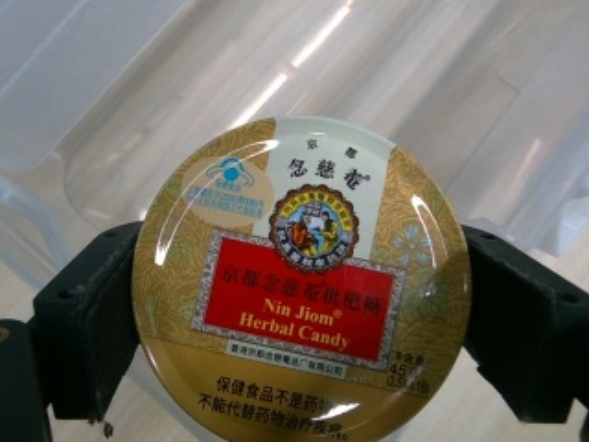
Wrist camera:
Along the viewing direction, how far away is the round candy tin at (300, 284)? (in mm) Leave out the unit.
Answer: 79
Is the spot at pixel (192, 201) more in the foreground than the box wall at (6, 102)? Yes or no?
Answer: yes
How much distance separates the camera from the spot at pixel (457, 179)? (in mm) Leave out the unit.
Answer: 230
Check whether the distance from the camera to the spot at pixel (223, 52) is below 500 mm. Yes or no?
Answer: yes
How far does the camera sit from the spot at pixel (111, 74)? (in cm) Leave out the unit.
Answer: 22.0
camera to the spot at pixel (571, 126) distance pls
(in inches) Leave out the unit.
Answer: 9.5
